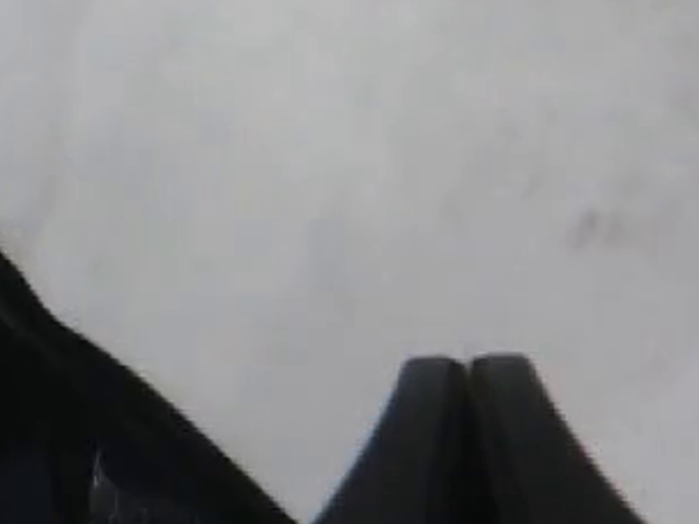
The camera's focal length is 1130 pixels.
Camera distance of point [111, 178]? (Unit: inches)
Its depth is about 15.5 in.
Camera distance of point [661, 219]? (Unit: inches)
Its depth is about 9.8 in.
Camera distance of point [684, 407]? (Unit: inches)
Its depth is about 9.8 in.
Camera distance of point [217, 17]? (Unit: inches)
Its depth is about 13.9 in.
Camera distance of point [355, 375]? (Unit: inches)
Its depth is about 12.6 in.
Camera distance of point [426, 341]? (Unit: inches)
Its depth is about 11.8 in.
